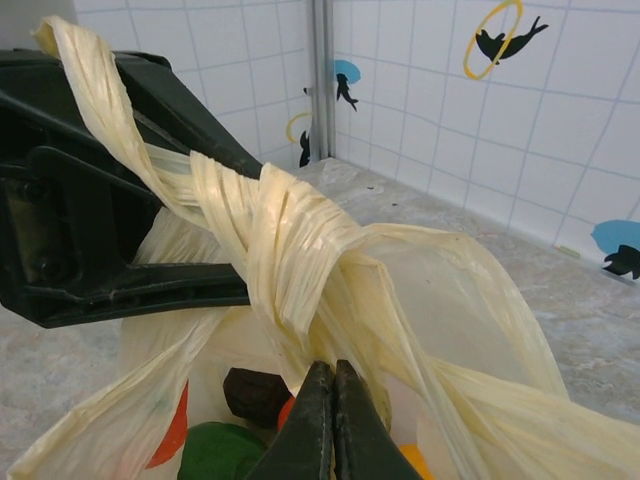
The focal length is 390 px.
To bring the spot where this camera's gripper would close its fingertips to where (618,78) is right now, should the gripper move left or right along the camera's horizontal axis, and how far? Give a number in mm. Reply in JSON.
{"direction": "right", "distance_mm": 325}

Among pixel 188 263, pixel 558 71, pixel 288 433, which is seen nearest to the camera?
pixel 288 433

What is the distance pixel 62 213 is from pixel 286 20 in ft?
2.315

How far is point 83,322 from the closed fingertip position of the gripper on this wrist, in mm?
69

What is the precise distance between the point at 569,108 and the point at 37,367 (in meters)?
0.667

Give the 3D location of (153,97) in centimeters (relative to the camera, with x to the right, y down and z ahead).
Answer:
(-4.5, -3.8, 10.3)

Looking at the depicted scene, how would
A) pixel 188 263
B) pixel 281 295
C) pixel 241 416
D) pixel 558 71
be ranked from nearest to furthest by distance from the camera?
pixel 281 295 → pixel 188 263 → pixel 241 416 → pixel 558 71

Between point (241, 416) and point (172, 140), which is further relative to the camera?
point (241, 416)

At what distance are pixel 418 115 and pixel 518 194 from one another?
20.8 centimetres

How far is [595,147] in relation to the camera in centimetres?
47.2

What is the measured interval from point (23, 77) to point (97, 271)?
0.160ft

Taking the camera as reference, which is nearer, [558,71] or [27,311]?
[27,311]

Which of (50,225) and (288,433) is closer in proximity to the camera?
(288,433)

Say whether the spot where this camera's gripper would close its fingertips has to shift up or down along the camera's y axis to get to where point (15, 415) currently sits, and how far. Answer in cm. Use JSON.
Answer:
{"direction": "down", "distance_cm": 12.2}

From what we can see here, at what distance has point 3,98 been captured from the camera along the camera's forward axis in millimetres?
79

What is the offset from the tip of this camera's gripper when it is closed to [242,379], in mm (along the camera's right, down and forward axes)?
(-69, 80, 227)

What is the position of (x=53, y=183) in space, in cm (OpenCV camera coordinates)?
(-6.5, -1.4, 9.3)

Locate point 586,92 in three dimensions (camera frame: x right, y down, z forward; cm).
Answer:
(31.1, -17.5, 45.8)

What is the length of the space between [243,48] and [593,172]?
561mm

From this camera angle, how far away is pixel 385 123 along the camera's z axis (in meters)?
0.718

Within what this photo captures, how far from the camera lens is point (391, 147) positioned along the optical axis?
73.0 cm

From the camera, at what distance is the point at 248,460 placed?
25.5cm

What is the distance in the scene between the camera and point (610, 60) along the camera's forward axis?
16.91 inches

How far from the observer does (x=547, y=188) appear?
0.537m

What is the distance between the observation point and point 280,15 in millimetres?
678

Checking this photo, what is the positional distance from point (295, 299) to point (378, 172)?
0.722 m

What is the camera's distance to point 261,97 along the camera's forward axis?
72.4cm
